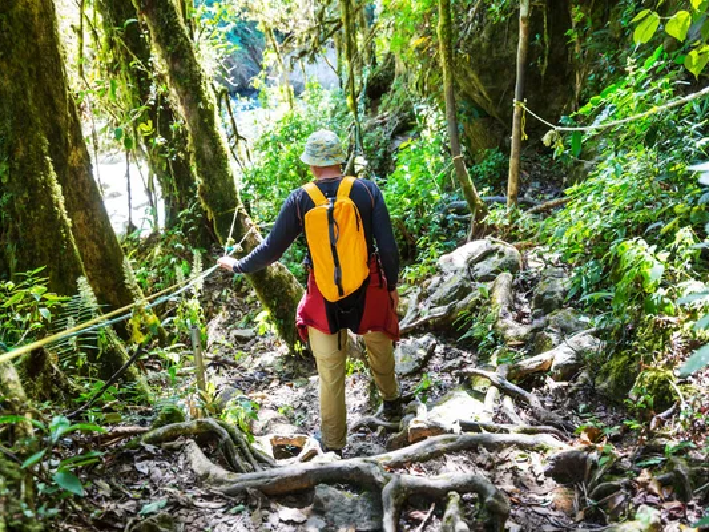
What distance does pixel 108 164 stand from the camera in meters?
17.1

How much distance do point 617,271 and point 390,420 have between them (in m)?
2.03

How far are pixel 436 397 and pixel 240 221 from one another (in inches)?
101

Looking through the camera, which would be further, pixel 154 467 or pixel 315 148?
pixel 315 148

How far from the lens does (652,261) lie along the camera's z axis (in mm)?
3266

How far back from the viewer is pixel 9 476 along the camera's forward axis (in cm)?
173

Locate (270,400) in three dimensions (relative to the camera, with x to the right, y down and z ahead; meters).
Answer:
(-0.77, 1.24, 5.43)

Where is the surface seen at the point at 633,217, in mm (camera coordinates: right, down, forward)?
(1974, -343, 4185)

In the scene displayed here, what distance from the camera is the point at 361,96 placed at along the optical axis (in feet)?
36.3

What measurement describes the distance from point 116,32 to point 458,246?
508 centimetres

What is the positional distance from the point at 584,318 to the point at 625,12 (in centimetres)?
406

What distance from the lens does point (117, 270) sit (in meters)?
4.76

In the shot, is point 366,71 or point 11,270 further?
point 366,71

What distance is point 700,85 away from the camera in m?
5.26

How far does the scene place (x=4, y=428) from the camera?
1923 mm

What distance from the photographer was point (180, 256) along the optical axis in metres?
8.59

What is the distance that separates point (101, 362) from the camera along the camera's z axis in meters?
3.97

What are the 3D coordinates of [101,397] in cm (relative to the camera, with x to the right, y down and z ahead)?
(-141, 73, 330)

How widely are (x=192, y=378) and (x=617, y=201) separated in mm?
3709

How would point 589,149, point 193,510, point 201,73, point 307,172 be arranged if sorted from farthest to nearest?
1. point 307,172
2. point 589,149
3. point 201,73
4. point 193,510

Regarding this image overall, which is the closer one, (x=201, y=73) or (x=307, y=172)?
(x=201, y=73)

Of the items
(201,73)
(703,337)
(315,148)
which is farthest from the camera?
(201,73)

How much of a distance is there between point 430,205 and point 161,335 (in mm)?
4608
